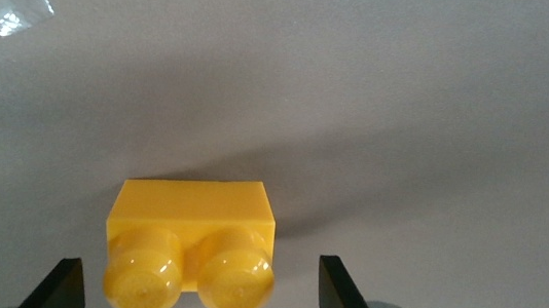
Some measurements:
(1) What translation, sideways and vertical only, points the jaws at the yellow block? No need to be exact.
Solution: The move is 0.01 m to the left and 0.02 m up.
